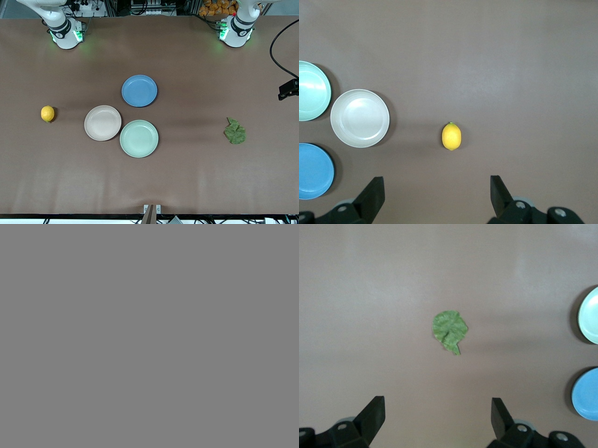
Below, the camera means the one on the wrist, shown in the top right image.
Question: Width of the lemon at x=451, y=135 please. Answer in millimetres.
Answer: Roughly 63 millimetres.

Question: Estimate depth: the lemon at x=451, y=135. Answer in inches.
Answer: Around 22.3 inches.

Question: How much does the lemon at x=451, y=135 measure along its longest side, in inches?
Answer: Looks like 3.6 inches.

